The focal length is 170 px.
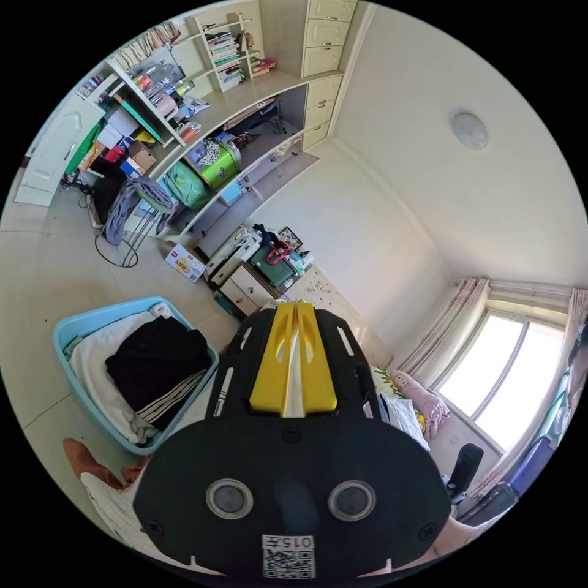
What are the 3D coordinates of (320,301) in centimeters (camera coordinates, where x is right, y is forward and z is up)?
(30.8, 213.2, -2.8)

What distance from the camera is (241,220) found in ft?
6.667

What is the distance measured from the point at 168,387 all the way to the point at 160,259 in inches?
53.50

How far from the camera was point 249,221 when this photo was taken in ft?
6.649

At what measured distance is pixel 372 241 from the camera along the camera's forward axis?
6.946ft

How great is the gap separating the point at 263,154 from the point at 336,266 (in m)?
1.600

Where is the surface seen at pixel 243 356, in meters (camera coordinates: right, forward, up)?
(-0.026, 0.079, -0.028)

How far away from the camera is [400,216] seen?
208.8 cm

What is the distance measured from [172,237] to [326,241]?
183.5 cm

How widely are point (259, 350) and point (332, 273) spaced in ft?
7.064

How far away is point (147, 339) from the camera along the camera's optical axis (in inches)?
15.16

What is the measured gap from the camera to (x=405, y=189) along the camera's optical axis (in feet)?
6.149

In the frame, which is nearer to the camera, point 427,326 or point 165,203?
point 165,203

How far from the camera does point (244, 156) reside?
147.0 cm

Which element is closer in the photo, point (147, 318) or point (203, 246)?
point (147, 318)

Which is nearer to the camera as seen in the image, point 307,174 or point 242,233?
point 242,233

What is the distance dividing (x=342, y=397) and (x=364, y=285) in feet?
7.596

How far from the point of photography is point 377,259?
2.148 meters

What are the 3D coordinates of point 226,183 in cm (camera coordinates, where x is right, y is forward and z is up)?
(-75.5, 153.7, 126.4)

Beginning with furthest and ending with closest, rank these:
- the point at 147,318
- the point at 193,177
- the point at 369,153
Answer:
the point at 369,153, the point at 193,177, the point at 147,318

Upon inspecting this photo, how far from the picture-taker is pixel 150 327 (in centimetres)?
43.3

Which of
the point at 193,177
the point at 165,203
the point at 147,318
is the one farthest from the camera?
the point at 193,177

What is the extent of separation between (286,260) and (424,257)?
7.032ft
